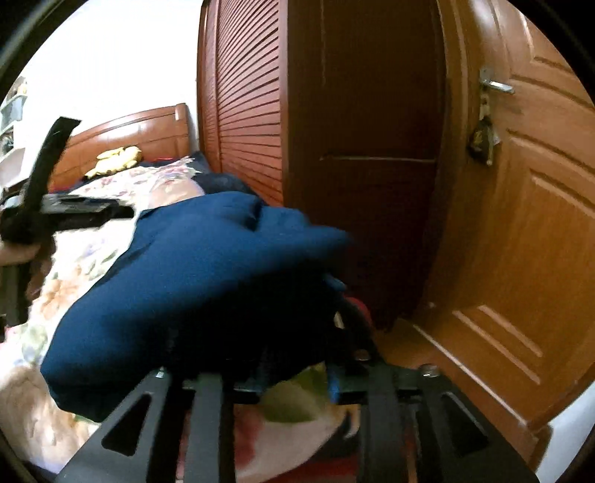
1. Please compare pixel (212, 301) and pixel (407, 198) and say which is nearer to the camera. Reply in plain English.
The closer one is pixel (212, 301).
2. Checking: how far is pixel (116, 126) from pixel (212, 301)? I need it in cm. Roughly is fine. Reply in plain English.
They're about 219 cm apart.
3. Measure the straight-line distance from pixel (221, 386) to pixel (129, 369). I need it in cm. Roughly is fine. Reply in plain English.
That's roughly 4 cm.
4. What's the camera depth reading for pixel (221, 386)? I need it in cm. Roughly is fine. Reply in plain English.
Roughly 6 cm from the viewpoint.
